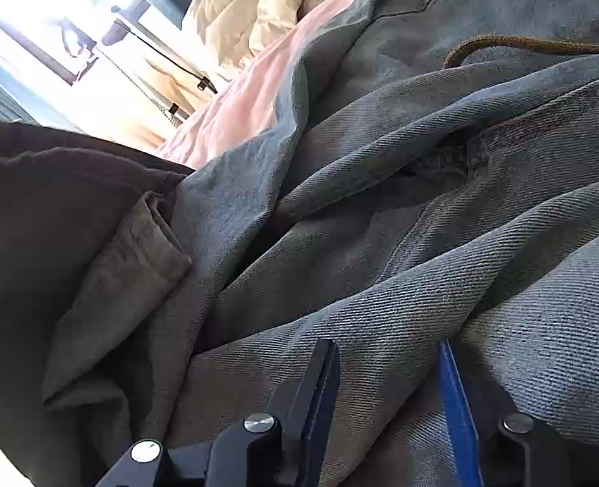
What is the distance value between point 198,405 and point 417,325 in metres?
0.123

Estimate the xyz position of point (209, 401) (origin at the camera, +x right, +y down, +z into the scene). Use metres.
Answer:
(-0.048, 0.077, 0.178)

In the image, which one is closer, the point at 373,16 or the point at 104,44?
the point at 373,16

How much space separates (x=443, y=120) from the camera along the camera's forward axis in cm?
15.3

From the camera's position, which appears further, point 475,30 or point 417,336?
point 475,30

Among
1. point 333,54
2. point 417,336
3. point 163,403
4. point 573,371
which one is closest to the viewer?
point 573,371

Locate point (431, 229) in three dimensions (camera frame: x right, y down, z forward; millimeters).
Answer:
(55, -6, 156)

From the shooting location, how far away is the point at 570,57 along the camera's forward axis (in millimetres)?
134

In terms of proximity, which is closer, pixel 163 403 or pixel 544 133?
pixel 544 133

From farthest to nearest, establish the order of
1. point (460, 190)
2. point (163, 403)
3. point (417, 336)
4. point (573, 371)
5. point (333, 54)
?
point (333, 54)
point (163, 403)
point (460, 190)
point (417, 336)
point (573, 371)

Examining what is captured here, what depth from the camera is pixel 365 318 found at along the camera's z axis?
132mm

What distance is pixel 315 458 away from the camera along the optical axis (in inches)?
3.12

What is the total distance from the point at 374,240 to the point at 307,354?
0.065 metres

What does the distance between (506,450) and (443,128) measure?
131 millimetres

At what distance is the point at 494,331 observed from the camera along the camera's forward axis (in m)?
0.101

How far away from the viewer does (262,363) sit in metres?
0.161

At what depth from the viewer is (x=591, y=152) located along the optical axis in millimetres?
112

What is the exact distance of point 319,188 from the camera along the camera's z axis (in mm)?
198

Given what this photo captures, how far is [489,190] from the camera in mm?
144

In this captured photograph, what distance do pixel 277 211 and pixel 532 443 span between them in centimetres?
17.3

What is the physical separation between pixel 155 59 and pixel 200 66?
376 mm

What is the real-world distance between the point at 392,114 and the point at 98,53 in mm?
1294

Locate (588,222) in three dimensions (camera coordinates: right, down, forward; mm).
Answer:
(90, -7, 97)
